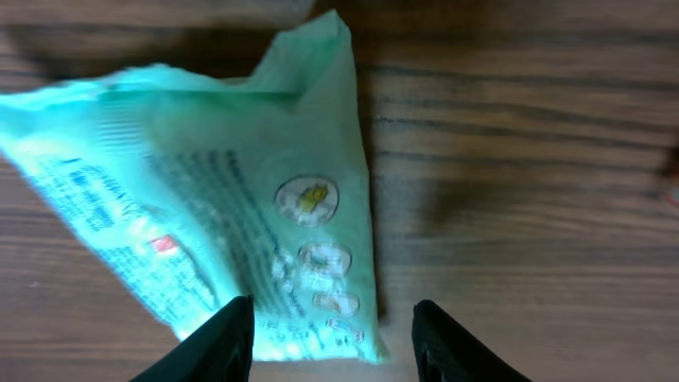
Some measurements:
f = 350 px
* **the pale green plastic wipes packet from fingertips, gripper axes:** Left: 28 mm, up: 45 mm, back: 6 mm
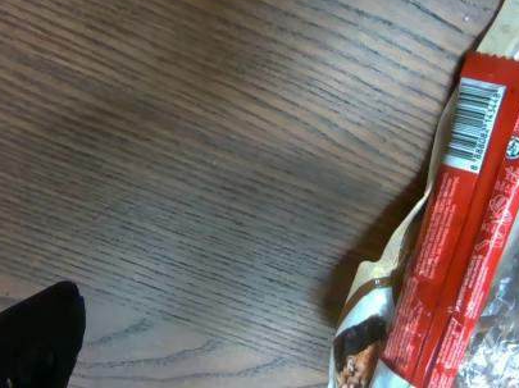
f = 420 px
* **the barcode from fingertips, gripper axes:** Right: 66 mm, up: 27 mm, forward: 74 mm
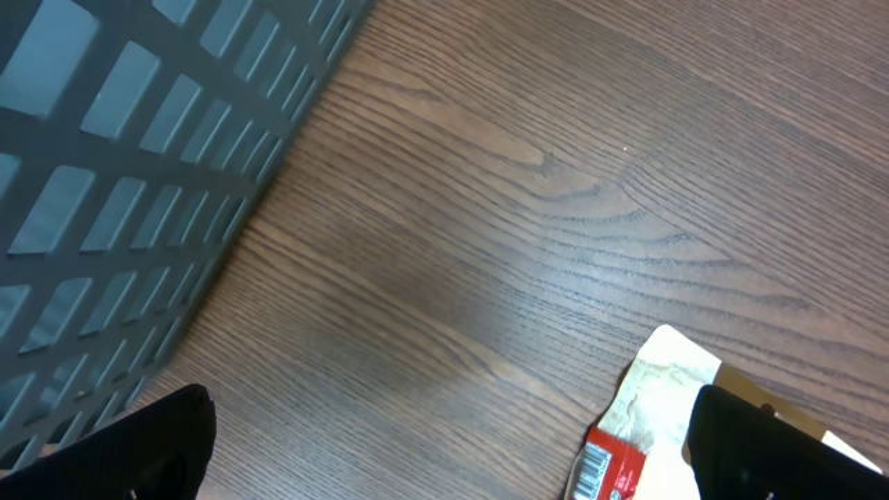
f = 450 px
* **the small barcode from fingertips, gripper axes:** Right: 90 mm, down: 154 mm, forward: 114 mm
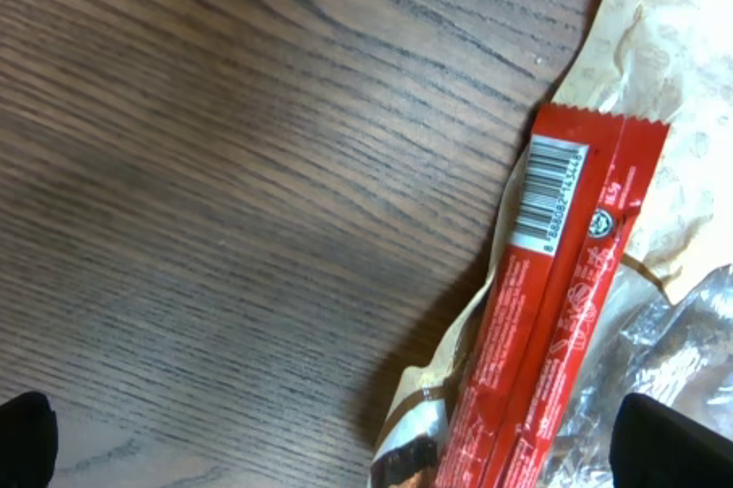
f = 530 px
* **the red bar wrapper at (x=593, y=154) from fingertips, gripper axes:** Right: 74 mm, up: 29 mm, forward: 70 mm
